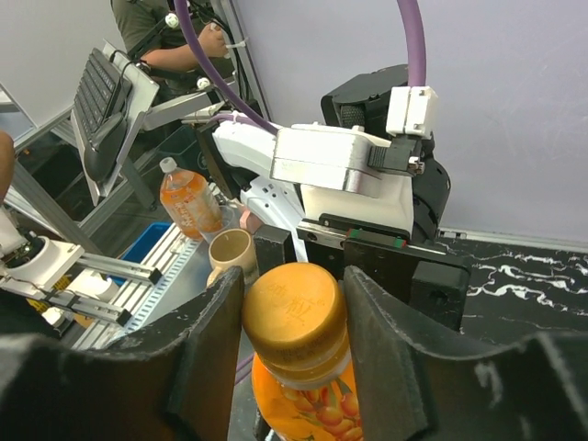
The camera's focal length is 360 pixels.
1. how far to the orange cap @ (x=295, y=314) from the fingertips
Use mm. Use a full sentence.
Right now, the orange cap @ (x=295, y=314) is 25 mm from the gripper tips.
